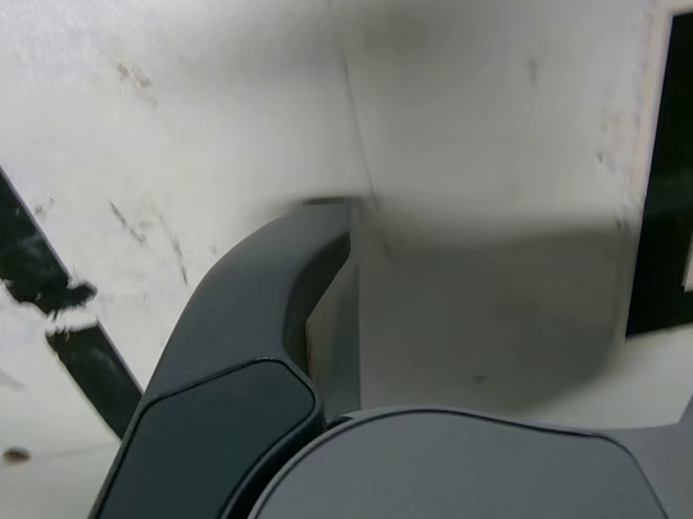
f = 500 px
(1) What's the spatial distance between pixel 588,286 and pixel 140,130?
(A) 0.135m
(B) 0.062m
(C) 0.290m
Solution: A
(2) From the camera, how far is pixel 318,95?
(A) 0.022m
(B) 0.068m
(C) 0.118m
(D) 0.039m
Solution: C
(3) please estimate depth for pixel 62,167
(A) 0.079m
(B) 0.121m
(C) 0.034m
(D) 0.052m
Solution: B
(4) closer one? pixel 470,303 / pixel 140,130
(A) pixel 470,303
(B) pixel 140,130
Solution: B
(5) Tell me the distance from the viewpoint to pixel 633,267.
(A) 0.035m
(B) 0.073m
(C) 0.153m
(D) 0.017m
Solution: C
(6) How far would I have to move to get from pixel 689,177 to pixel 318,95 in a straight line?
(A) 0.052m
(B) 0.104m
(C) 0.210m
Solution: B
